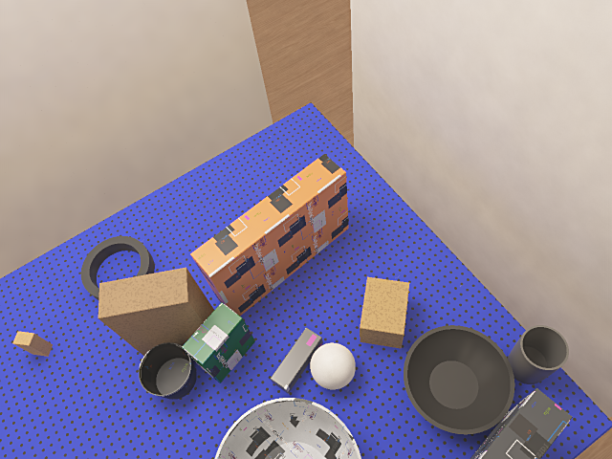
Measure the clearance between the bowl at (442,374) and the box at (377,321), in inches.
0.5 in
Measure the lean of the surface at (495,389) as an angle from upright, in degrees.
42 deg
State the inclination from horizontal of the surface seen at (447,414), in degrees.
45 deg
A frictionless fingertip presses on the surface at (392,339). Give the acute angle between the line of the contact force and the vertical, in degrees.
90 deg
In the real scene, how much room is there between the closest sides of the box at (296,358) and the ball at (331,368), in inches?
0.2 in
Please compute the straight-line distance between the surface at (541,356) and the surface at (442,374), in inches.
5.0 in
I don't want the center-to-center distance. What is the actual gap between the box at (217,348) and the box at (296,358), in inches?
2.1 in
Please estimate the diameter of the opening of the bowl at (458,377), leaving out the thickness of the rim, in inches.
4.7 in
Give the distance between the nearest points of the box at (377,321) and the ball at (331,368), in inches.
1.0 in
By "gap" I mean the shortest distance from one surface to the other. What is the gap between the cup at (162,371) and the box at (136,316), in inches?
0.2 in
